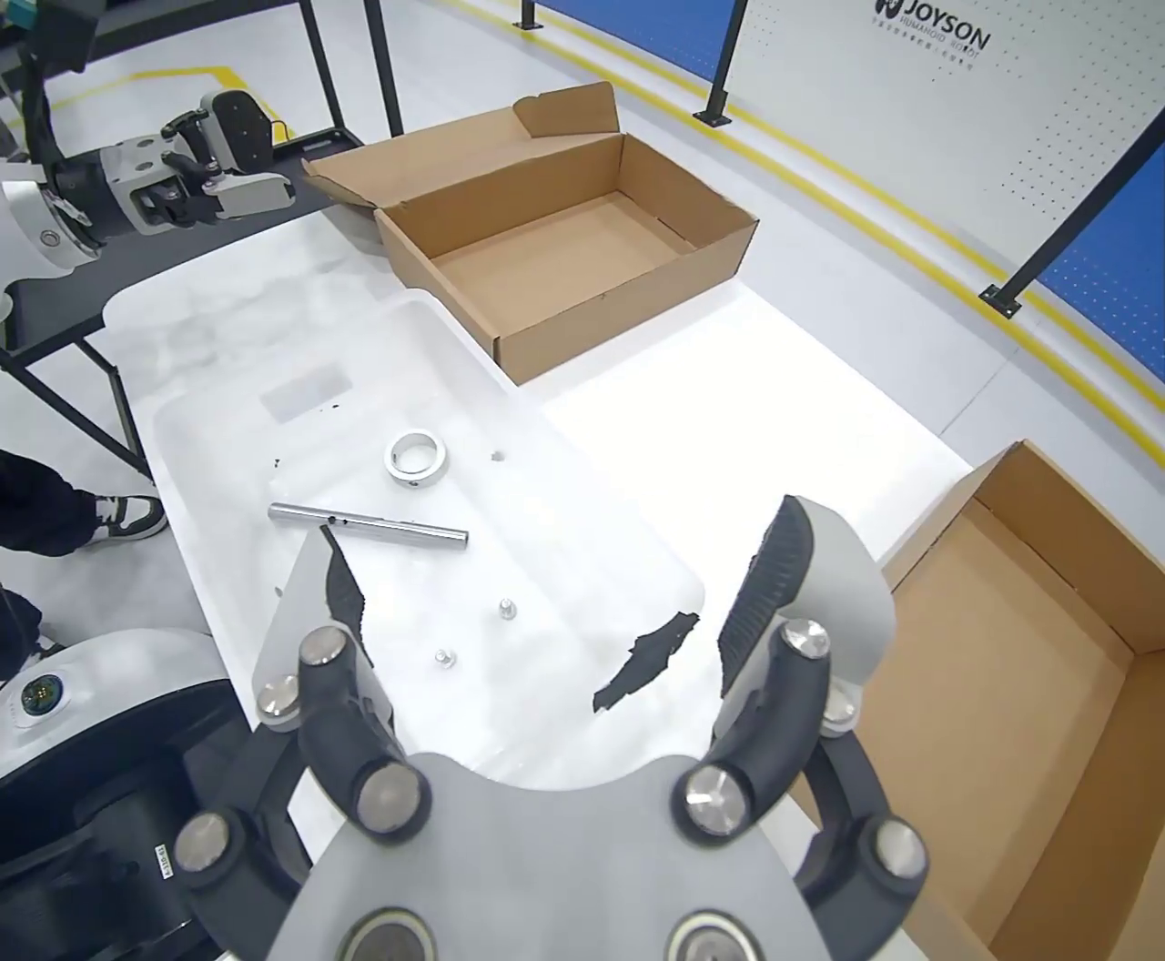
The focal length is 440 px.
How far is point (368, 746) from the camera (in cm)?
6.6
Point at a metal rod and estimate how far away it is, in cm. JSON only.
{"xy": [370, 524], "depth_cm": 31.8}
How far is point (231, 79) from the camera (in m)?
1.672
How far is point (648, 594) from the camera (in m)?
0.315
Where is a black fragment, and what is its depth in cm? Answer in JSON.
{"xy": [648, 655], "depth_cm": 21.8}
